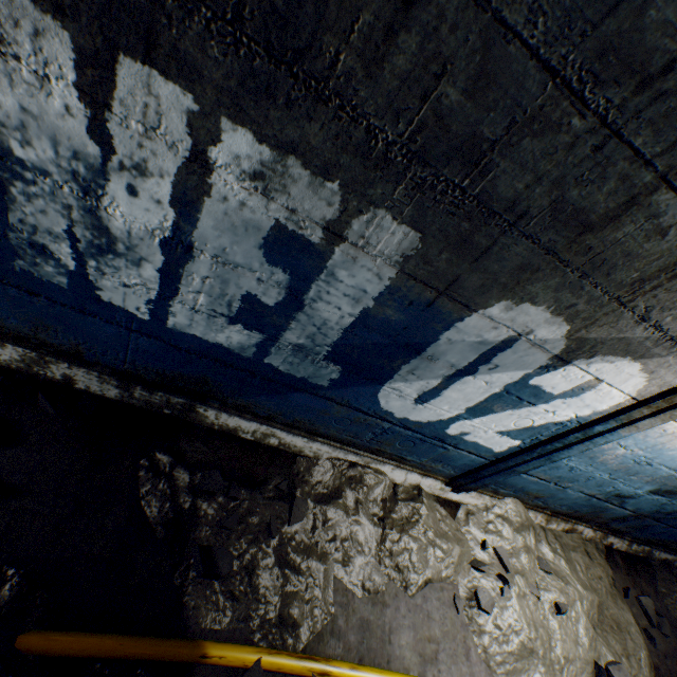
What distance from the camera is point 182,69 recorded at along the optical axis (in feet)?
2.90

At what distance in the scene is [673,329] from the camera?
142cm

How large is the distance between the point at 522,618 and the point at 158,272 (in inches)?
125

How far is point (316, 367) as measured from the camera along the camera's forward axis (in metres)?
1.78

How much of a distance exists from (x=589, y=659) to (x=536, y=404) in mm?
2256

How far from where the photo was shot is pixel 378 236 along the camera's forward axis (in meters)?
1.20

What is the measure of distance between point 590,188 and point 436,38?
2.07 feet

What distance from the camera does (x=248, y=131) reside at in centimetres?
98

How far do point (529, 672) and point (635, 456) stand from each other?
160 cm

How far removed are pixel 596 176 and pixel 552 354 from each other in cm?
85

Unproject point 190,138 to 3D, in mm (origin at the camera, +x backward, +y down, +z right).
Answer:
(-1006, -596, -438)

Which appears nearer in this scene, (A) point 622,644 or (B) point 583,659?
(B) point 583,659

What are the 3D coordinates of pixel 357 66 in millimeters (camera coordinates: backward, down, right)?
(-854, -688, 47)

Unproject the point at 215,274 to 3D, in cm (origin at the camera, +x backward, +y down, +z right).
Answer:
(-138, -26, -50)

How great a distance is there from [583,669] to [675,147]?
3.43 m

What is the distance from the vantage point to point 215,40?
0.84 metres

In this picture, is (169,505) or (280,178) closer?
(280,178)

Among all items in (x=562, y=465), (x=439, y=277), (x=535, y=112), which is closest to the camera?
(x=535, y=112)

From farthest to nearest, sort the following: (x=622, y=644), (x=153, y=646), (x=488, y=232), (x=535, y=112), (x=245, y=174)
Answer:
(x=622, y=644), (x=153, y=646), (x=488, y=232), (x=245, y=174), (x=535, y=112)

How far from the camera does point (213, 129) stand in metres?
0.98

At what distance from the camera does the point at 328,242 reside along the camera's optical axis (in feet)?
4.04

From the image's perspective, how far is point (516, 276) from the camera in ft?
4.21

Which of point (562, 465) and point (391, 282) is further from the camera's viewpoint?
point (562, 465)
